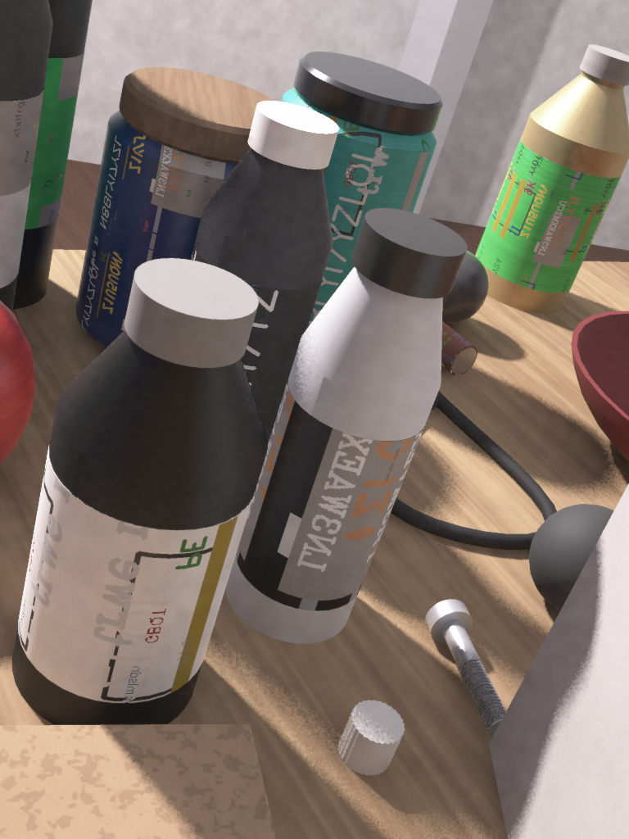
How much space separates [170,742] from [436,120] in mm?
321

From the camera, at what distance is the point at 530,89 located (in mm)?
3476

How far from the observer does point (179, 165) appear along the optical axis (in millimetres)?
407

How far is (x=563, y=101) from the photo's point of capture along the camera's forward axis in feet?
1.960

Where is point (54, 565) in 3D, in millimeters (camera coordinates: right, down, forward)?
(-66, 37, 264)

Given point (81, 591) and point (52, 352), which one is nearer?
point (81, 591)

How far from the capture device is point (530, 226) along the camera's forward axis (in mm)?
618

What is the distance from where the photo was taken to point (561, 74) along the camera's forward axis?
3477mm

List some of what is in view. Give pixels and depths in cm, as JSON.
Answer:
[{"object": "bolt", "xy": [453, 632], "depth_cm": 35.0}, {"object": "cap", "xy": [371, 737], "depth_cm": 29.6}]

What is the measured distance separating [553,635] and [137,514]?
0.417 ft

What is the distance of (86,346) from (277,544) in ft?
0.592

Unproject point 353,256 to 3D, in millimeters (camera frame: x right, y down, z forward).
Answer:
(11, -46, 291)

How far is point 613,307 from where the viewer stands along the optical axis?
2.271ft

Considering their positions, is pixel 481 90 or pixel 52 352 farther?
pixel 481 90

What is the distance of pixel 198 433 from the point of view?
0.244 metres

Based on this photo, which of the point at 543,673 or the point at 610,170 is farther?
the point at 610,170

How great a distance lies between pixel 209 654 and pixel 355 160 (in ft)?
0.788

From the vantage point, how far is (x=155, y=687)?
281 millimetres
